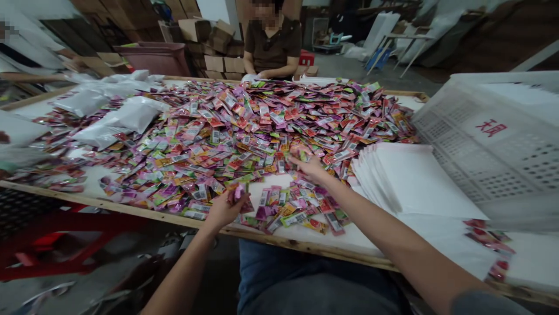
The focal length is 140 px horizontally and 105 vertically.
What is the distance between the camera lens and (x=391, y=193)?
1.222ft

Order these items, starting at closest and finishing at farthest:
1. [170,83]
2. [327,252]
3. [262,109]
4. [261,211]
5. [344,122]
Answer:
[327,252] < [261,211] < [262,109] < [344,122] < [170,83]

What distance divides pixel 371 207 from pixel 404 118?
1.764ft

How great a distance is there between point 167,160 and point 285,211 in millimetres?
398

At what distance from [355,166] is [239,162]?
0.39m

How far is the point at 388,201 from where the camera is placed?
37.7cm

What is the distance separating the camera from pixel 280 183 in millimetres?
465

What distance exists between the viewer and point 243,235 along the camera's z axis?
33.2cm

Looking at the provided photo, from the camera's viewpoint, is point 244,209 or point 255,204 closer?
point 244,209

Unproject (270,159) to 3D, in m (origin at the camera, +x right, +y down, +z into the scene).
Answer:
(-0.018, 0.005, 0.509)

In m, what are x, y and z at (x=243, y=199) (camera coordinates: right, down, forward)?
(-0.077, 0.133, 0.333)

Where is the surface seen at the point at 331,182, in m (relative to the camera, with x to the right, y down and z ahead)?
(0.129, 0.072, 0.312)

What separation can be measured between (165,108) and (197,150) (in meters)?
0.39

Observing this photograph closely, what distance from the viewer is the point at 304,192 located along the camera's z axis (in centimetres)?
43.0

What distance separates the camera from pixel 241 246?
439 millimetres

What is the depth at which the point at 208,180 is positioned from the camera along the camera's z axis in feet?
1.32

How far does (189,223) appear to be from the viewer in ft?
1.18

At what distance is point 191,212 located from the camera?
39.1 cm

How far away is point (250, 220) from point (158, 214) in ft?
0.83

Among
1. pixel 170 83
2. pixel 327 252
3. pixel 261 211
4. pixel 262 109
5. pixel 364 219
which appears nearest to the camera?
pixel 364 219

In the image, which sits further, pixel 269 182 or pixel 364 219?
pixel 269 182

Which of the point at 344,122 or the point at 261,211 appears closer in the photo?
the point at 261,211

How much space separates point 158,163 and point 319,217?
0.51m
